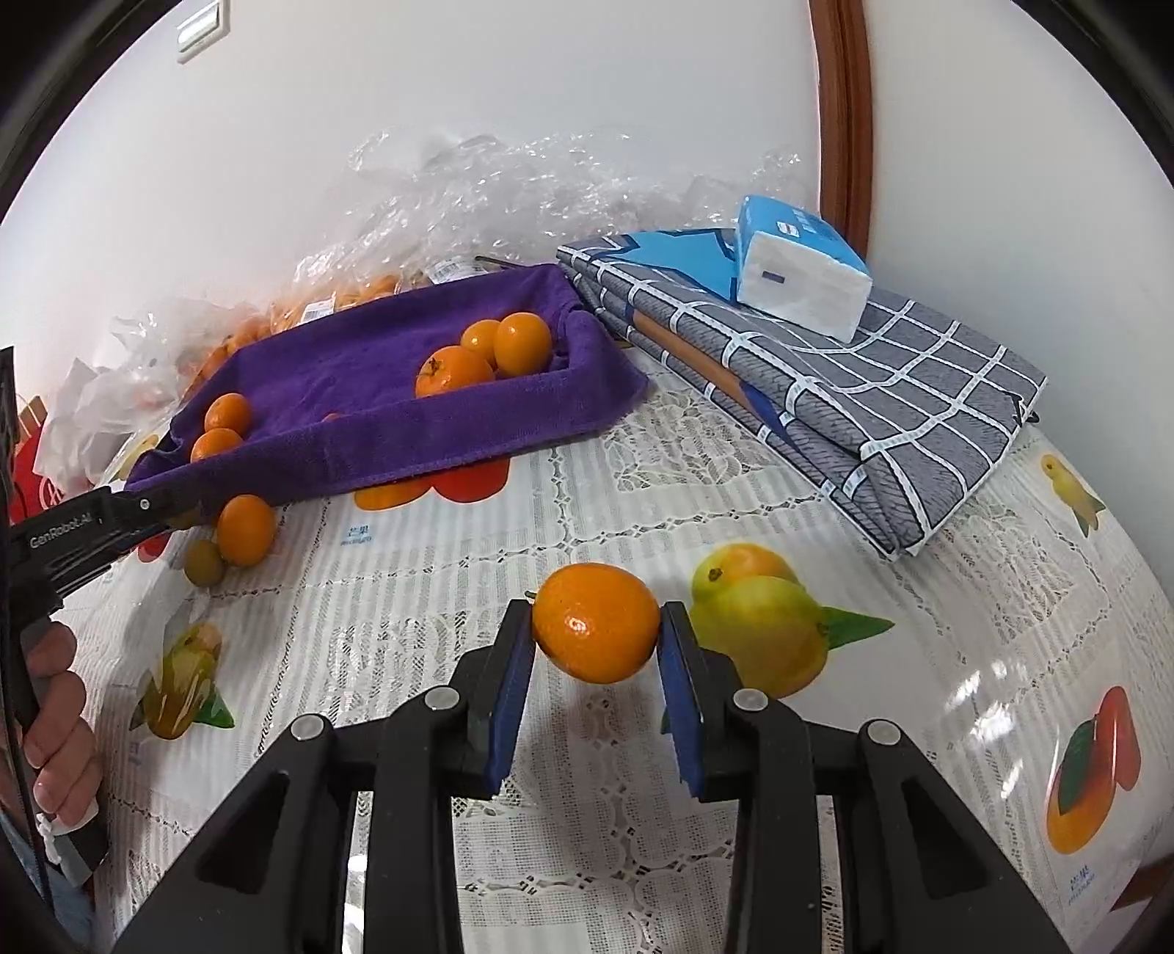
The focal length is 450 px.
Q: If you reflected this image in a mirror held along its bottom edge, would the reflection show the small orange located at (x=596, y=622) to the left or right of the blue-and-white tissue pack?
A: Left
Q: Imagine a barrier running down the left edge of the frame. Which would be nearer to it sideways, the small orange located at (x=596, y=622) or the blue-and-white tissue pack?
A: The small orange
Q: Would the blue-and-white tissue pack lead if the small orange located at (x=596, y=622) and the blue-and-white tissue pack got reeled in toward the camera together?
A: No
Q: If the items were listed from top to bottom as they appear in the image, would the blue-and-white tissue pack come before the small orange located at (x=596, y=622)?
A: Yes
